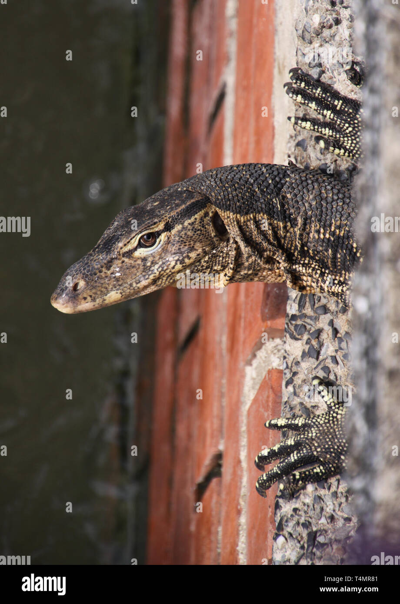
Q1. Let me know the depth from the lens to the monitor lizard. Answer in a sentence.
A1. Looking through the camera, the monitor lizard is about 415 mm away.

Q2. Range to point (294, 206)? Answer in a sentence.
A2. From where the picture was taken, point (294, 206) is about 399 mm away.

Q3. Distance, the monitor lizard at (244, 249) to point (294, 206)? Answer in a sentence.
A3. Between the monitor lizard at (244, 249) and point (294, 206), the distance is 34 mm.

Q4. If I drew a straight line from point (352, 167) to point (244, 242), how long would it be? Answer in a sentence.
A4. The real-world distance between point (352, 167) and point (244, 242) is approximately 65 mm.

